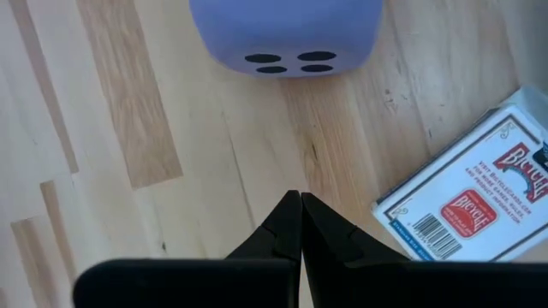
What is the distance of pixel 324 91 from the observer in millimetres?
178

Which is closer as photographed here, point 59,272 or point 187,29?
point 187,29

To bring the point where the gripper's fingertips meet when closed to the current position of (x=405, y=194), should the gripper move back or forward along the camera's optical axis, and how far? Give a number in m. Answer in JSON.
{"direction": "forward", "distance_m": 0.047}

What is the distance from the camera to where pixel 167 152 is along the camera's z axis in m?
0.206

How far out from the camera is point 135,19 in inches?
7.92

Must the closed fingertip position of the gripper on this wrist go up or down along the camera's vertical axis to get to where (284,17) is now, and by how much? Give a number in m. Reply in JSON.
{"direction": "up", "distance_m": 0.069}

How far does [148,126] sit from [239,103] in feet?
0.241

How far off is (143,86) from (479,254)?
24.0 cm

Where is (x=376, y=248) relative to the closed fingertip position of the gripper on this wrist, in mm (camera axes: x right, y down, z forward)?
(13, 3, -46)

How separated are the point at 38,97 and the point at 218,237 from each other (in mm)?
188

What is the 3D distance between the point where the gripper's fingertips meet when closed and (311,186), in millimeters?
78

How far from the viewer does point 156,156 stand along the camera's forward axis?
0.208 meters

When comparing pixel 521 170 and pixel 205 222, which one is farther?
pixel 205 222

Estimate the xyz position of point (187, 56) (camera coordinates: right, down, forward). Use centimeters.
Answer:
(-6.1, -7.0, 19.5)

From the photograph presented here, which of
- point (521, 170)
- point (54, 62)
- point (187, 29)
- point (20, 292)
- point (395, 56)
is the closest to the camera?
point (521, 170)

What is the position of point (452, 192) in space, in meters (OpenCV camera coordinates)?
(0.097, 0.020, 0.150)

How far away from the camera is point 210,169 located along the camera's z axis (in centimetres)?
20.0

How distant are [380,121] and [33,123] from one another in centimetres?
27.3

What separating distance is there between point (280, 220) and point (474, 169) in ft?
0.412

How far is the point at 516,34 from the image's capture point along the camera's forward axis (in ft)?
0.503

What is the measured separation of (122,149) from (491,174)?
0.243m

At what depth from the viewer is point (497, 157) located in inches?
5.65

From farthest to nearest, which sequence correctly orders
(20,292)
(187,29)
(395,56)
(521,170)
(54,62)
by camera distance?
(20,292) → (54,62) → (187,29) → (395,56) → (521,170)

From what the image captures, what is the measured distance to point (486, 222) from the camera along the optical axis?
0.147m

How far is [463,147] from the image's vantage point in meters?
0.147

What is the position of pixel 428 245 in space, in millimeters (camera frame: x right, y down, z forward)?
(87, 50, 155)

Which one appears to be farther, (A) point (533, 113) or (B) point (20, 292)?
(B) point (20, 292)
